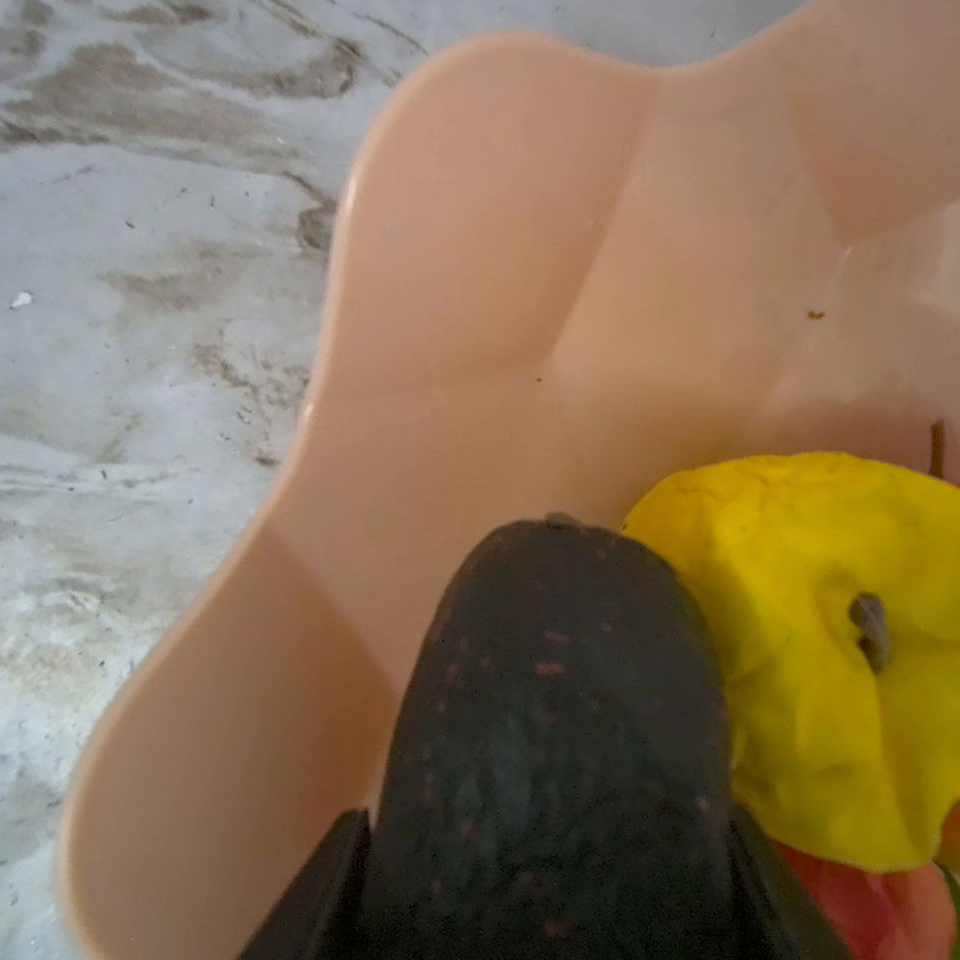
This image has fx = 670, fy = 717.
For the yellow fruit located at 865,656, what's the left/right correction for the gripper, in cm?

4.9 centimetres to the right.

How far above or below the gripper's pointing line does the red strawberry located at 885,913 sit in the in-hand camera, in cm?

Jog 2.8 centimetres down.

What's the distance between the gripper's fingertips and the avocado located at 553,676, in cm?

3.3 centimetres from the fingertips.

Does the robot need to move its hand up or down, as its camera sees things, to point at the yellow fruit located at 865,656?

Shift up.

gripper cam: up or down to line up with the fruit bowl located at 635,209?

Should be up.

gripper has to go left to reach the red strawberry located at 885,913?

no

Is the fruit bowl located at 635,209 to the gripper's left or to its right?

That's right.

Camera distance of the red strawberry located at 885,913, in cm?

Roughly 11.4 centimetres.

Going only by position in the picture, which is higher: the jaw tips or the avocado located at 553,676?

In the picture, the avocado located at 553,676 appears higher than the jaw tips.

